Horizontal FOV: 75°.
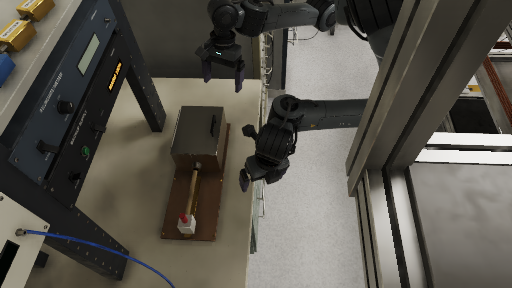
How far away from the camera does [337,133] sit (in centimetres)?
233.1

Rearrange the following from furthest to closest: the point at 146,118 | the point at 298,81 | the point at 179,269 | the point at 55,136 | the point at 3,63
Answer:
the point at 298,81, the point at 146,118, the point at 179,269, the point at 55,136, the point at 3,63

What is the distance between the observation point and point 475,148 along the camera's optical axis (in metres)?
0.365

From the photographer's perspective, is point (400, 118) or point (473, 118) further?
point (473, 118)

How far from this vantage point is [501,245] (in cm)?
29.9

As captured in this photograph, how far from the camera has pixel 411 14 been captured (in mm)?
236

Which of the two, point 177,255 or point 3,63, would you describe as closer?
point 3,63

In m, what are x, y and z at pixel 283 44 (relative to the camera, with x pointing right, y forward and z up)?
(0.173, 2.104, 0.627)

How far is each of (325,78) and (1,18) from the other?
227.4 cm

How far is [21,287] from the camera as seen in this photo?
574 mm

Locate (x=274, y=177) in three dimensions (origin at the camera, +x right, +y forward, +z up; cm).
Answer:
(4.3, 78.2, -7.8)

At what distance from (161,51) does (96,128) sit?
0.763 m

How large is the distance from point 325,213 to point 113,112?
131.2cm

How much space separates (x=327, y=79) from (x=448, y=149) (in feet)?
7.695

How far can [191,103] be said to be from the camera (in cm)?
133.8

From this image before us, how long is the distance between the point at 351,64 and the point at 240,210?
202.5 centimetres

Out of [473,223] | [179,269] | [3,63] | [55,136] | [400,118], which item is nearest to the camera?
[400,118]

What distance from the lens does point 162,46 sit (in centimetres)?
142.2

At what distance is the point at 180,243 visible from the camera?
102.0 centimetres

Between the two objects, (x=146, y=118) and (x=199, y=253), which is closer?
(x=199, y=253)

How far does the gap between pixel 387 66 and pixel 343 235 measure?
1.791 metres

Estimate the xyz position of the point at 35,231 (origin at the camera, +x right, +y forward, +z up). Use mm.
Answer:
(-382, 579, -152)

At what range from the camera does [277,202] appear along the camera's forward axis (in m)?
2.055
